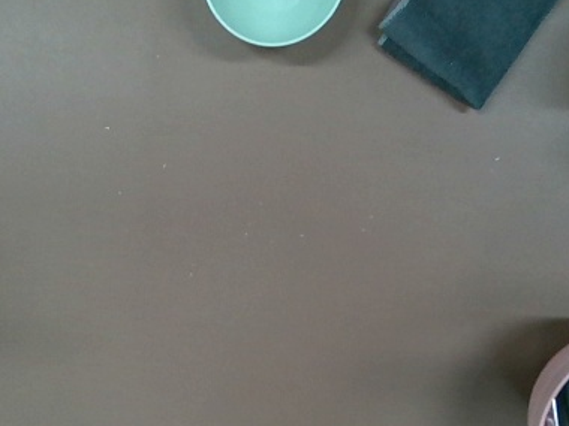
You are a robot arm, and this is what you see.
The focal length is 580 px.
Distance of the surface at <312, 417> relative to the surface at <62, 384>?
0.27 m.
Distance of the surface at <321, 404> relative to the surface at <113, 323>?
0.24 m.
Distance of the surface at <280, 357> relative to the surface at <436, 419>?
0.18 m.
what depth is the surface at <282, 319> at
0.59 m.
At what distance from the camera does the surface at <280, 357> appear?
0.59 m.
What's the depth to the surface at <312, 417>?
0.60 m.
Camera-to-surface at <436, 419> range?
0.60 m.
